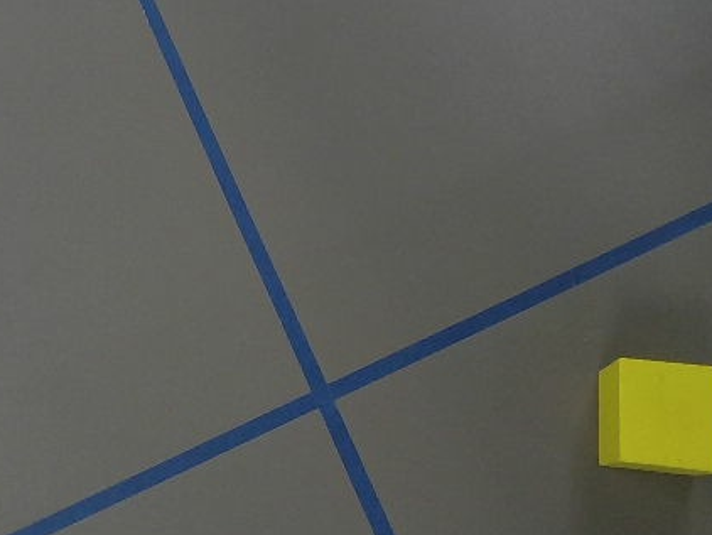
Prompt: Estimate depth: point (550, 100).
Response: about 50.3 cm

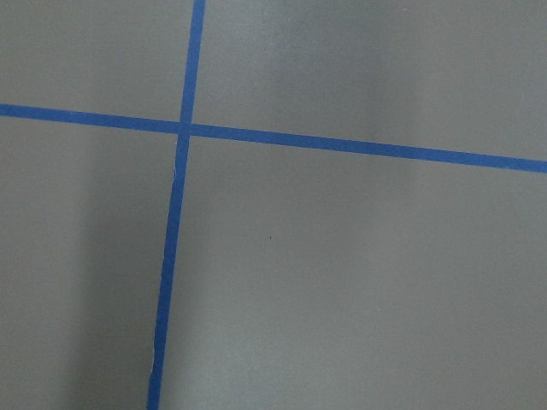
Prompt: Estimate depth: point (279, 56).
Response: about 34.3 cm

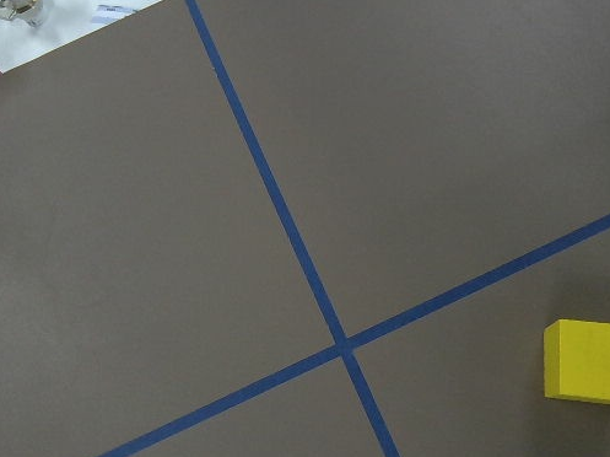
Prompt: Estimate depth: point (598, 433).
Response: about 41.1 cm

